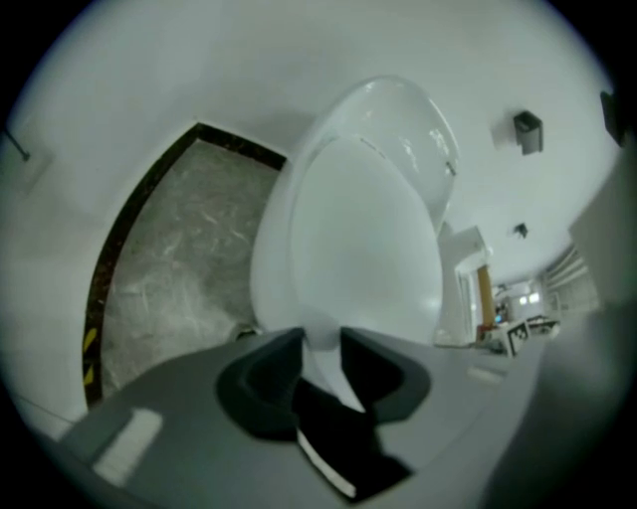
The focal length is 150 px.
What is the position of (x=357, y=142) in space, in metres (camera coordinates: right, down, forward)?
(0.066, -0.193, 0.219)

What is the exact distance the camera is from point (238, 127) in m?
0.471

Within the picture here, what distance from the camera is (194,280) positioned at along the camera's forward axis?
379mm

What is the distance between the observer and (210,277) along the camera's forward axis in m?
0.409

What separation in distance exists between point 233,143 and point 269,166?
0.655 ft

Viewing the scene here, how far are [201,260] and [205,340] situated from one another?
248 mm

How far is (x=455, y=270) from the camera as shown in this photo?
2.338 feet

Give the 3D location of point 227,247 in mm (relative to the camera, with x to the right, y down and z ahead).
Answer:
(-314, -24, 462)

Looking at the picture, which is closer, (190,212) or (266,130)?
(190,212)

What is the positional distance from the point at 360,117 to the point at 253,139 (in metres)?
0.538

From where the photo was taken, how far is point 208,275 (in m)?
0.407

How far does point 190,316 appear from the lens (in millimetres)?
346

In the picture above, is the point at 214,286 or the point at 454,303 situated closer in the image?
the point at 214,286

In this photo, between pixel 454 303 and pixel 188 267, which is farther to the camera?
pixel 454 303

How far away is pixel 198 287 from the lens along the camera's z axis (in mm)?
381

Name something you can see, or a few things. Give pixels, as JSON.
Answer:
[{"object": "white toilet lid", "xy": [363, 249]}, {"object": "dark skirting strip", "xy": [110, 268]}]

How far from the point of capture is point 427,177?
31.6 cm

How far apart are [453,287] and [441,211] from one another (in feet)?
2.163
